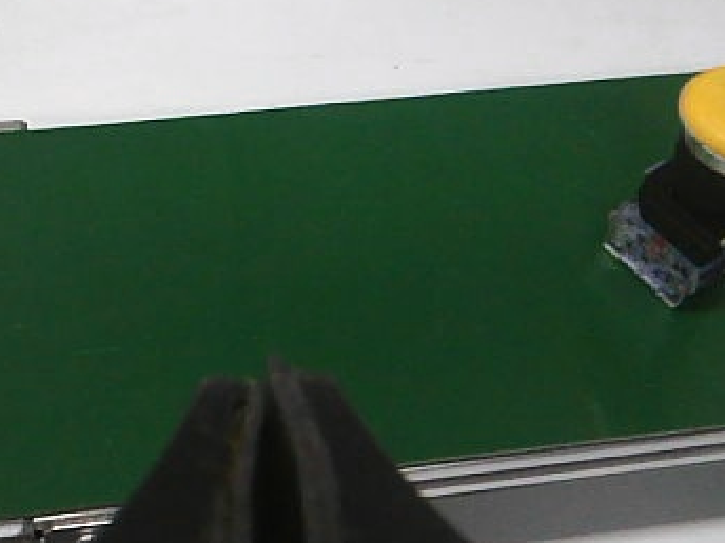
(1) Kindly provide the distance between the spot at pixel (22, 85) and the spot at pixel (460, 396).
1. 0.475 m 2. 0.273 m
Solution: 2. 0.273 m
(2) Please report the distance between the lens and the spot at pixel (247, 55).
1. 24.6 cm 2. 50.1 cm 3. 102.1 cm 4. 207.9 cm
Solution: 2. 50.1 cm
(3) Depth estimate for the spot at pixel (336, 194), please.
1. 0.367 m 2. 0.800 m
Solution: 1. 0.367 m
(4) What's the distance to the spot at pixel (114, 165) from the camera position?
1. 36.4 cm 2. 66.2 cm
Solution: 1. 36.4 cm
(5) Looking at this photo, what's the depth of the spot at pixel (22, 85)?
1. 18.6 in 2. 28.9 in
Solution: 1. 18.6 in
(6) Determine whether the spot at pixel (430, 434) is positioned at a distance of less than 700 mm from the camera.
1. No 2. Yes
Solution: 2. Yes
